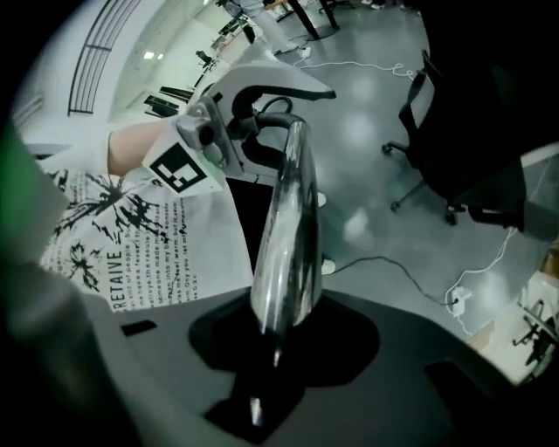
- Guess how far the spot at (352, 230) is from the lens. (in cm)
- 88.6 cm.
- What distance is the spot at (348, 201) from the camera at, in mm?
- 910 mm.
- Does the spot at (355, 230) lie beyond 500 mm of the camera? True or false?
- True.
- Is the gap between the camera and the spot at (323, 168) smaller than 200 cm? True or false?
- True.
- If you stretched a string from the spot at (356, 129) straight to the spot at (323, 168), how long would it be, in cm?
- 41.6 cm.
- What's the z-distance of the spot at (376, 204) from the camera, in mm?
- 796 mm.
